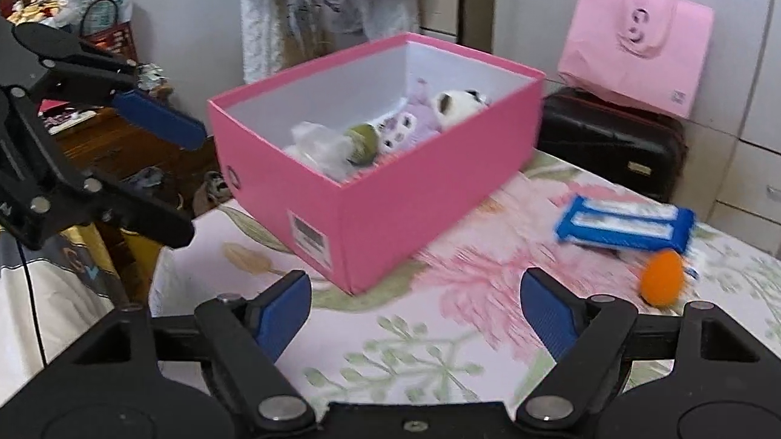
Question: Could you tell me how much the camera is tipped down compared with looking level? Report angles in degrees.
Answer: around 38 degrees

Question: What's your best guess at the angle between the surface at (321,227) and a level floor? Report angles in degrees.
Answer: around 89 degrees

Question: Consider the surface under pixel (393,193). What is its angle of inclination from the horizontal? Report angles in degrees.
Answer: around 88 degrees

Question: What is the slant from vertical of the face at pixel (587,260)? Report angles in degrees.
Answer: around 90 degrees

